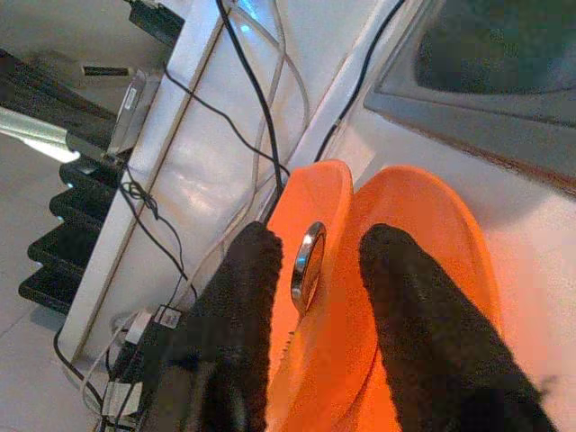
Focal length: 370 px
Distance of the surface at (x=402, y=247) from the lens, in m? Just the number.
=> 0.084
What is the Euclidean distance between the surface at (x=402, y=247) and the surface at (x=292, y=139), in m? Just the number.
=> 0.445
does the surface at (x=326, y=265) exceed 0.3 m in distance from the camera
=> No.
Looking at this photo, what's the depth of the surface at (x=562, y=366), in m? Just the number.
=> 0.098
The surface at (x=390, y=115) and the surface at (x=326, y=265): distance, in m? Just the number.
=> 0.247
Taking 0.8 m as the threshold, is the surface at (x=119, y=127) beyond it from the camera?
=> No.
What's the distance from my viewpoint to the surface at (x=292, y=139), in m? Just the number.
=> 0.513
